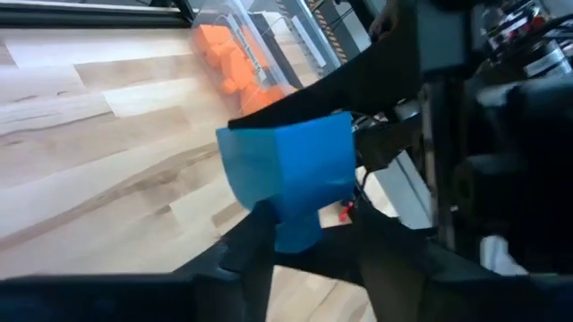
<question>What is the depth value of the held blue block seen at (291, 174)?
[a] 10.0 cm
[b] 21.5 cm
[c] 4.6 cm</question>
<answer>a</answer>
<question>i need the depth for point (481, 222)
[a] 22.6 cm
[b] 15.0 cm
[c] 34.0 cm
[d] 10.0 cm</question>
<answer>d</answer>
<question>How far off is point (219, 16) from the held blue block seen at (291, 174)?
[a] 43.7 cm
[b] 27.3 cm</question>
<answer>a</answer>
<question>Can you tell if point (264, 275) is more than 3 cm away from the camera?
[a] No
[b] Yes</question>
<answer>b</answer>
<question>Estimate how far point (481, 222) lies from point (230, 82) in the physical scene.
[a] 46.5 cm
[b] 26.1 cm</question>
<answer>a</answer>
